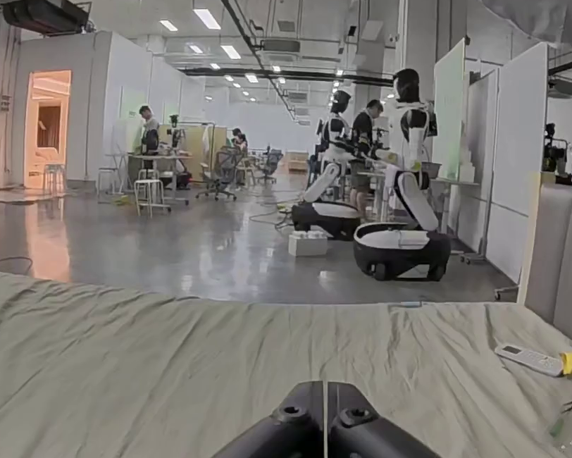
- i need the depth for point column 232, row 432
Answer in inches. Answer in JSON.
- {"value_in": 20.1}
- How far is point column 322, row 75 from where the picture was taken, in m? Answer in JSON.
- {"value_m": 6.793}
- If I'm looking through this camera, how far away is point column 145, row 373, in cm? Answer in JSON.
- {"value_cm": 64.4}
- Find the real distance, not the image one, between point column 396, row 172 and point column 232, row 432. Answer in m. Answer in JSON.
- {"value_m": 2.529}
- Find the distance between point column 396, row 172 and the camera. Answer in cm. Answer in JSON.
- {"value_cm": 278.4}
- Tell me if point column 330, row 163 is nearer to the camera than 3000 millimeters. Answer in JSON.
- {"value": false}
